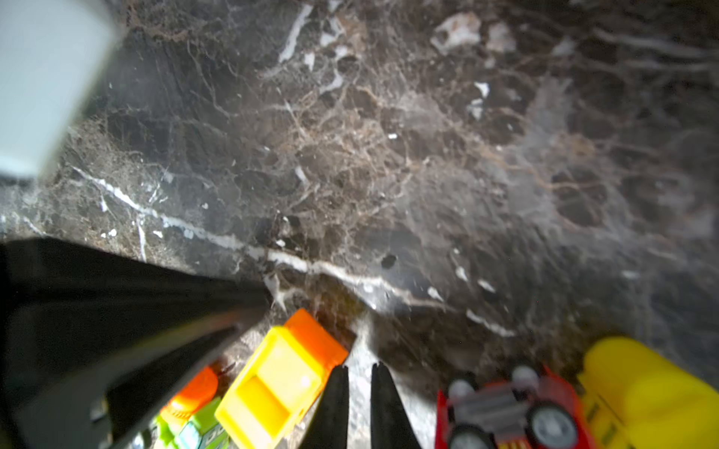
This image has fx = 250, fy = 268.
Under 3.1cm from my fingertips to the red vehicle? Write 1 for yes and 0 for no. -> 0
